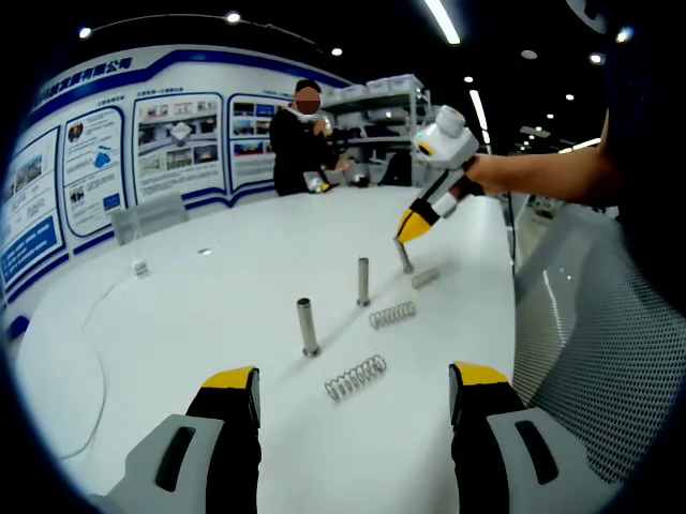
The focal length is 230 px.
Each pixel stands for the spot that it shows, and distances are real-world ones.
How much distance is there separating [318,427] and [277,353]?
0.088 meters

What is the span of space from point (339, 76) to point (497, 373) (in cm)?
391.1

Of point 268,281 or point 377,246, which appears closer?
point 268,281

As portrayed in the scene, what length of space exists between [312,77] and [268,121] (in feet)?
3.340

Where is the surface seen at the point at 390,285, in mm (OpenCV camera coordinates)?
(59, 32, 314)

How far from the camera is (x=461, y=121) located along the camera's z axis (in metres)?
0.223

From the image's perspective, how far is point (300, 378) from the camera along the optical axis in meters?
0.172

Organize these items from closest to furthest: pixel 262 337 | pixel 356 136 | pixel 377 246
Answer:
pixel 262 337 < pixel 377 246 < pixel 356 136

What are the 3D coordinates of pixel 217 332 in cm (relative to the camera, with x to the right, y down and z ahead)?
(-15.0, 8.0, 21.8)

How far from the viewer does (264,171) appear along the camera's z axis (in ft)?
7.603

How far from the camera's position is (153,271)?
0.364 meters

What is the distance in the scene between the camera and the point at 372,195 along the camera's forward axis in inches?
46.71

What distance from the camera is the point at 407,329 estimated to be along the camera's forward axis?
0.228 m

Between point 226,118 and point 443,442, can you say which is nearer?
point 443,442

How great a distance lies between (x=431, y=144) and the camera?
0.255 m

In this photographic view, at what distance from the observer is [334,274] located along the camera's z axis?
1.137ft

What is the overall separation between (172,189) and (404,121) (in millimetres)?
2553

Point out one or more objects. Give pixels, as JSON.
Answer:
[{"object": "person", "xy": [306, 145]}]
